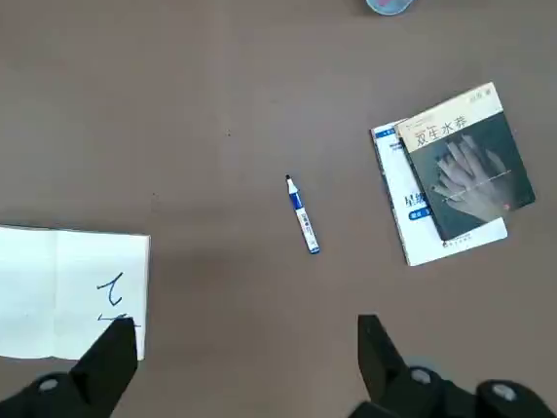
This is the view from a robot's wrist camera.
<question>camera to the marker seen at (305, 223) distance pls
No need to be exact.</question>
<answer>0.62 metres.</answer>
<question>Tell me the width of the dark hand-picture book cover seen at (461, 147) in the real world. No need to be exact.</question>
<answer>0.16 metres.</answer>
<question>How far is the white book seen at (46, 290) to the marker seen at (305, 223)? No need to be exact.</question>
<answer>0.43 metres.</answer>
